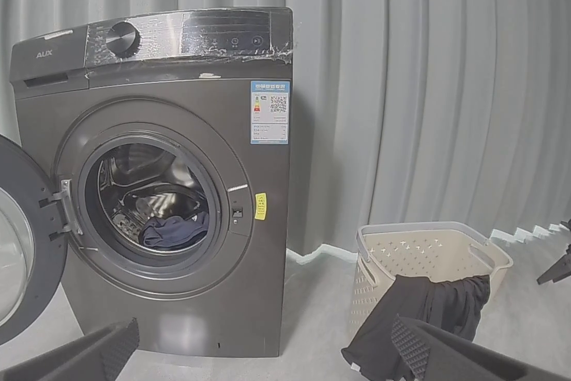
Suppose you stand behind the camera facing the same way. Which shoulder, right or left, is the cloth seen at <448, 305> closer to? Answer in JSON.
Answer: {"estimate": "right"}
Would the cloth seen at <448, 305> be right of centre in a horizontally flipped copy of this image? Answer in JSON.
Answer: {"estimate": "no"}
